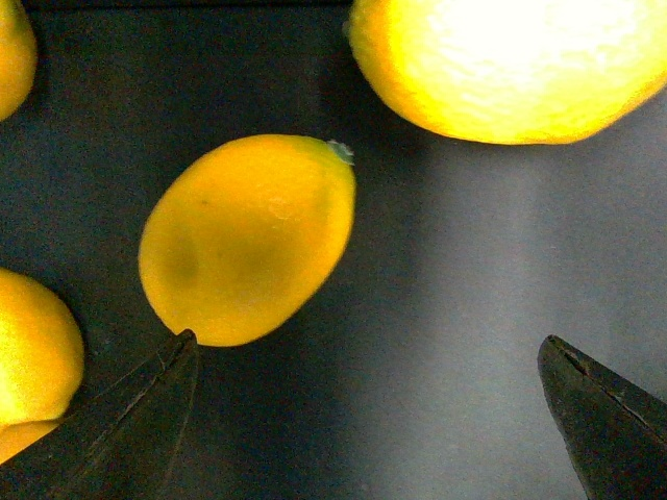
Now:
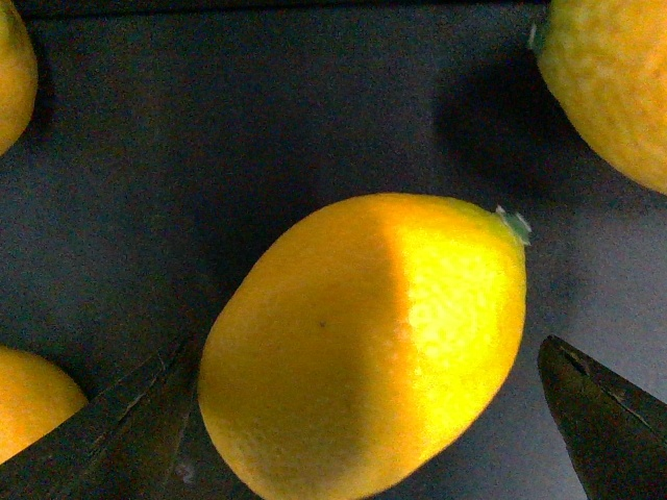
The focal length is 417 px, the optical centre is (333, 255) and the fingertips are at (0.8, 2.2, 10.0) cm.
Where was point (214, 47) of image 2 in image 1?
[164, 36]
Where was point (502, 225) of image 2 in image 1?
[330, 149]
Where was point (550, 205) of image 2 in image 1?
[380, 146]
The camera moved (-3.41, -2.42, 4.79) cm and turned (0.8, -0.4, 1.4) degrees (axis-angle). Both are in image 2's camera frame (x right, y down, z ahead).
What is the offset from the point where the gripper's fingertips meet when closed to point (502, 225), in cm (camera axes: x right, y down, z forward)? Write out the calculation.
Same point in image 1: (330, 149)
Lens distortion: small
Corrected for the turn = (330, 149) rotated by (-0.8, 0.4, -1.4) degrees = (330, 155)
Parallax in x = 330 - 502 = -172 px
Pixels from centre = 330 - 333 = -3 px
Depth = (focal length × move right - pixels from centre × move ahead) / parallax = (417 × (-3.41) - (-3) × 4.79) / (-172) = (-1421.97 - (-14.37)) / (-172) = -1407.6 / (-172) = 8.2 cm
Right of the camera = (x - centre x) × depth / focal length = (502 - 333) × 8.2 / 417 = 3.3 cm
Down from the camera = (y - centre y) × depth / focal length = (225 - 255) × 8.2 / 417 = -0.6 cm
From the fingertips = (right, down, depth) - fingertips = (3.3, -0.6, 8.2) - (0.8, 2.2, 10.0) = (2.5, -2.8, -1.8) cm
Between the fingers? no
